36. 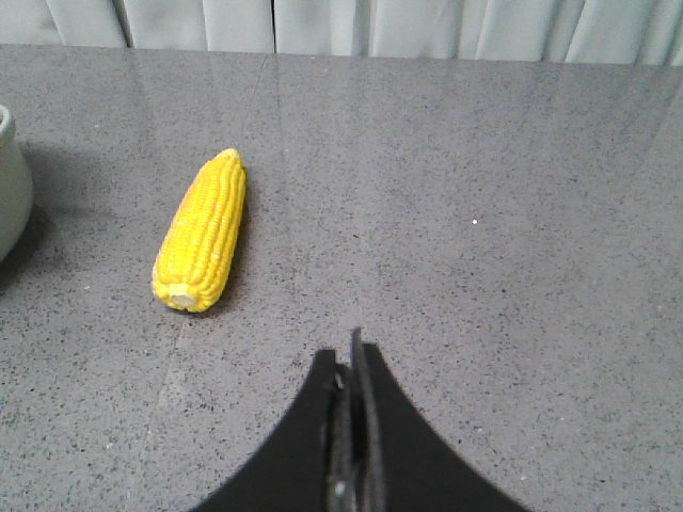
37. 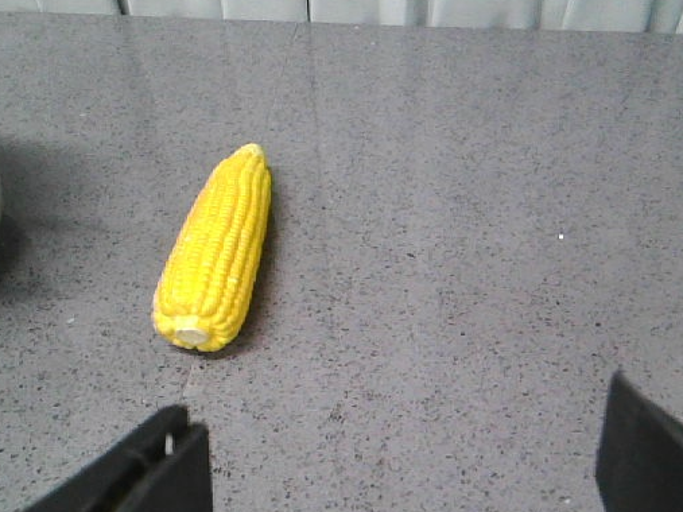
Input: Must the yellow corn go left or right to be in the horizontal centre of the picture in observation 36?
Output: Right
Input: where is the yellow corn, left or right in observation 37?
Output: Left
